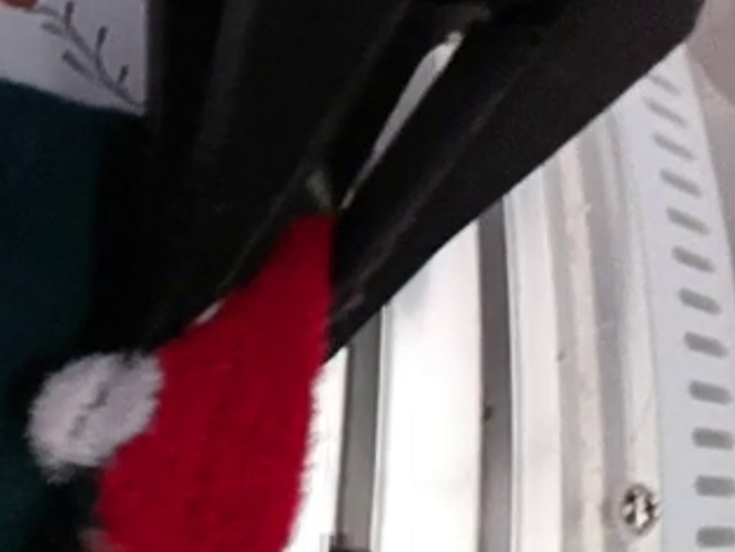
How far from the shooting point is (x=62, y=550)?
8.8 centimetres

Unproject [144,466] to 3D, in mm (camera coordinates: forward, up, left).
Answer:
(80, -20, 23)

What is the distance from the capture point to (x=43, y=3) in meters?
0.122

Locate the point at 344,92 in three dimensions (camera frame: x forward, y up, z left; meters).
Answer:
(0.078, 0.018, 0.002)

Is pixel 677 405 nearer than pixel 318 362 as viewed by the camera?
No

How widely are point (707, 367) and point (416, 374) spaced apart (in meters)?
0.085

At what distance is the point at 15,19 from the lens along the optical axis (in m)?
0.118

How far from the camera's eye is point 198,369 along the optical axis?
3.35 inches

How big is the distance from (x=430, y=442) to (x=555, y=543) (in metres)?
0.033

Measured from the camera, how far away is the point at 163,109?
96 millimetres

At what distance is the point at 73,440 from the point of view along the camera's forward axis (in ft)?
0.279

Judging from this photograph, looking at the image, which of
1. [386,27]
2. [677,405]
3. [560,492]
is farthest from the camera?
[677,405]

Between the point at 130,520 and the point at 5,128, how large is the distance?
0.063 meters

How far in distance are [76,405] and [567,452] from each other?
0.317 feet

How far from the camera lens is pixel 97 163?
0.114 metres

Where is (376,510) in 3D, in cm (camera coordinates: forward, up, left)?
(12.6, -3.8, -0.2)

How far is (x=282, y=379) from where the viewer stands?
87 mm

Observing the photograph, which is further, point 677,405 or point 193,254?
point 677,405

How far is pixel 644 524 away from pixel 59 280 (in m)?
0.116

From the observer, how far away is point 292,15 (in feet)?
0.238

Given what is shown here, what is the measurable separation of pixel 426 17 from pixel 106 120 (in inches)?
2.21

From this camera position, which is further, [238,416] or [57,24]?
[57,24]

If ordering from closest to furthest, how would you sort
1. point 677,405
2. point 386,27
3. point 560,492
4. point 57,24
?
point 386,27
point 57,24
point 560,492
point 677,405
